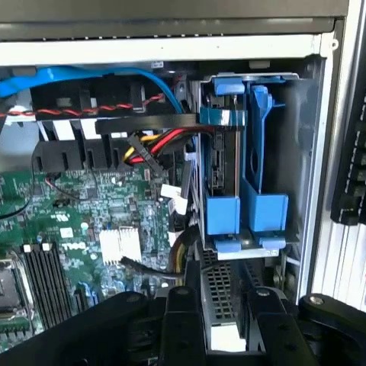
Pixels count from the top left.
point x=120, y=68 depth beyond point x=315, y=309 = 3.5 inches
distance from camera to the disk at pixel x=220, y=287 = 10.3 inches
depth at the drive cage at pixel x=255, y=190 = 8.1 inches
